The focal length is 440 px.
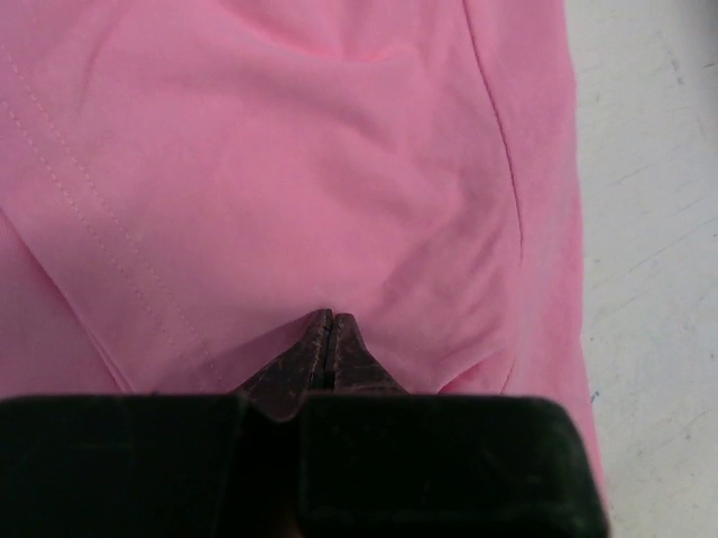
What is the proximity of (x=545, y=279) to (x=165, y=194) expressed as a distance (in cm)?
16.2

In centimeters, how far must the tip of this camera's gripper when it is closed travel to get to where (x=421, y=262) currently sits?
4.5

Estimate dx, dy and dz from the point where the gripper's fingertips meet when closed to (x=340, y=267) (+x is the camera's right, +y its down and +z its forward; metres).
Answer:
(0.002, -0.019, 0.007)

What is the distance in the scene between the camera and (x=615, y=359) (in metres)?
0.214

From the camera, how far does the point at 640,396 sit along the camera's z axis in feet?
0.724

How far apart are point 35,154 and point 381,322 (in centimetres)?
12.0

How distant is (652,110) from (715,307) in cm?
11.7

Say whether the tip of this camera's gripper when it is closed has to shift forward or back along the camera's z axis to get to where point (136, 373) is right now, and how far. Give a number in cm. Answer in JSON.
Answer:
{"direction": "back", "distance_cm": 2.0}

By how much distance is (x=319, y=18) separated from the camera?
0.504 feet

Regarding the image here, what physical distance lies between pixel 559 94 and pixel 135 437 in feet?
0.742

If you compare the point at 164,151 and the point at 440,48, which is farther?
the point at 440,48

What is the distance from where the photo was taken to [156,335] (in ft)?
0.434

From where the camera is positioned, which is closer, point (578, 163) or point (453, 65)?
point (453, 65)

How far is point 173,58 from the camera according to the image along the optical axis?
136 mm

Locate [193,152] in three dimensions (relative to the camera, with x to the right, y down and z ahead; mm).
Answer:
(-50, -38, 139)

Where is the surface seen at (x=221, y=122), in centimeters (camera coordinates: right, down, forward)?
(-4.2, -4.9, 14.3)

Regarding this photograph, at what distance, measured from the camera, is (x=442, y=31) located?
181 mm

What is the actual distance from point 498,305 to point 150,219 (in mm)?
135

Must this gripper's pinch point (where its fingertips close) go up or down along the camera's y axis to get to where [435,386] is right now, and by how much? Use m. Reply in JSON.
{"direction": "down", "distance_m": 0.027}

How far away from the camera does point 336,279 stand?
0.156 meters

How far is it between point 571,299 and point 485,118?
0.092 m

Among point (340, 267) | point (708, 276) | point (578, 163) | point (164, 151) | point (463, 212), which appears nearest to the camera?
point (164, 151)

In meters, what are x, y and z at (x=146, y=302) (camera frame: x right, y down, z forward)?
(-0.061, 0.009, 0.132)

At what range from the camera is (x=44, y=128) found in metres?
0.123

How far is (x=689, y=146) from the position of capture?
24.0 centimetres

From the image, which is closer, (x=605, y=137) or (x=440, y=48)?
(x=440, y=48)

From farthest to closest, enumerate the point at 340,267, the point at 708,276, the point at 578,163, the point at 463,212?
the point at 708,276 > the point at 578,163 > the point at 463,212 > the point at 340,267
